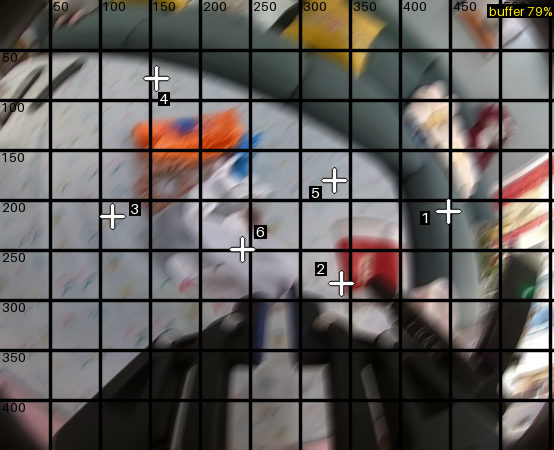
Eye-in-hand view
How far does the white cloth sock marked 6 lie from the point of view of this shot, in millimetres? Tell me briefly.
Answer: Approximately 117 mm.
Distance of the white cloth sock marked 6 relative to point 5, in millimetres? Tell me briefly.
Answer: Approximately 281 mm.
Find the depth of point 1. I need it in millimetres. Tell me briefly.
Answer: Looks like 739 mm.
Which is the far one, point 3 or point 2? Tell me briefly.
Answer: That's point 2.
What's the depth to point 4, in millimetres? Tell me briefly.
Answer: Point 4 sits about 265 mm away.
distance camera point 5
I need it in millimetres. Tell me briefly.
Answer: About 356 mm.
